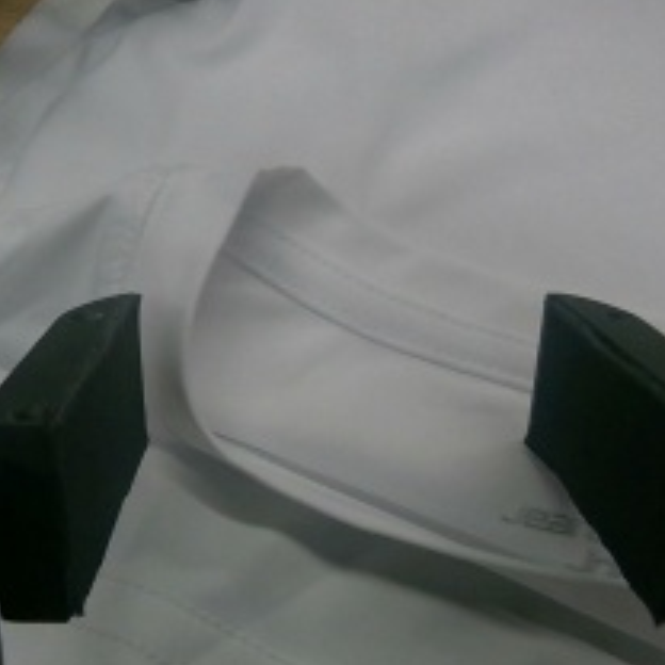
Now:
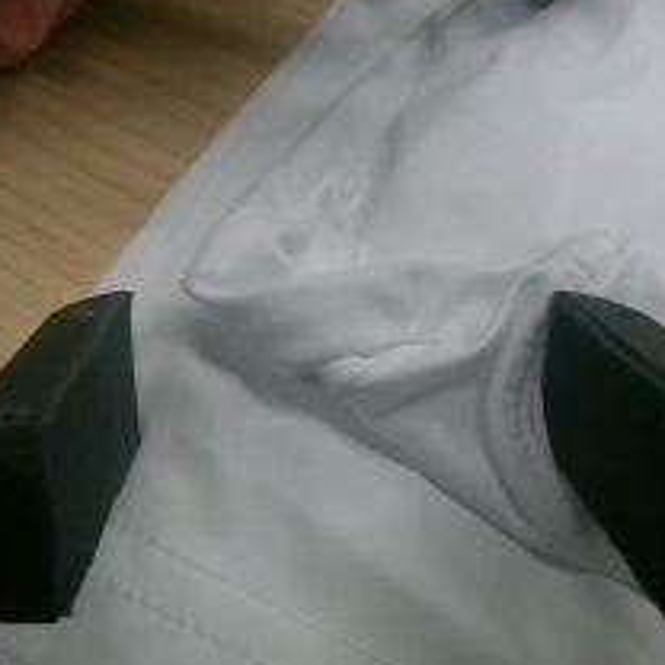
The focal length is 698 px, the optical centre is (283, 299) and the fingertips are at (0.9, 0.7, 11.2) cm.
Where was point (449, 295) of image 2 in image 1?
[41, 235]
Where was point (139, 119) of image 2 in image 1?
out of view
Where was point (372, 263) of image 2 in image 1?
out of view
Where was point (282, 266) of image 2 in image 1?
out of view
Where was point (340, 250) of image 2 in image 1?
out of view
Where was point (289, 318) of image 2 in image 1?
out of view
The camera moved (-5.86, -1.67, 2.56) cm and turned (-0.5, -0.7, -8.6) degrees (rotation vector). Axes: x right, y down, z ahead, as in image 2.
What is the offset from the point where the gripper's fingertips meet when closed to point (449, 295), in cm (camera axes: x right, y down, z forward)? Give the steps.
Match in image 1: (41, 235)
Lens distortion: small
Corrected for the turn = (41, 235) rotated by (0.5, 0.7, 8.6) degrees = (63, 194)
Parallax in x = 63 − 449 = -386 px
Pixels from centre = 63 − 283 = -220 px
Depth = (focal length × move right − pixels from centre × move ahead) / parallax = (698 × (-5.86) − (-220) × 2.56) / (-386) = (-4090.28 − (-563.2)) / (-386) = -3527.08 / (-386) = 9.1 cm
Right of the camera = (x − centre x) × depth / focal length = (449 − 283) × 9.1 / 698 = 2.2 cm
Down from the camera = (y − centre y) × depth / focal length = (295 − 299) × 9.1 / 698 = -0.1 cm
From the fingertips = (right, down, depth) − fingertips = (2.2, -0.1, 9.1) − (0.9, 0.7, 11.2) = (1.3, -0.8, -2.1) cm
If I closed now, would that point be between the fingertips? maybe
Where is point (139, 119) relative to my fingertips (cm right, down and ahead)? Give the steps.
Match in image 1: out of view, so can't triangulate
Depth by eye ≈ 13.8 cm
Right of the camera = (x − centre x) × depth / focal length = (139 − 283) × 13.8 / 698 = -2.8 cm
Down from the camera = (y − centre y) × depth / focal length = (119 − 299) × 13.8 / 698 = -3.6 cm
From the fingertips = (right, down, depth) − fingertips = (-2.8, -3.6, 13.8) − (0.9, 0.7, 11.2) = (-3.7, -4.3, 2.6) cm
If I closed now, would that point be between the fingertips? no
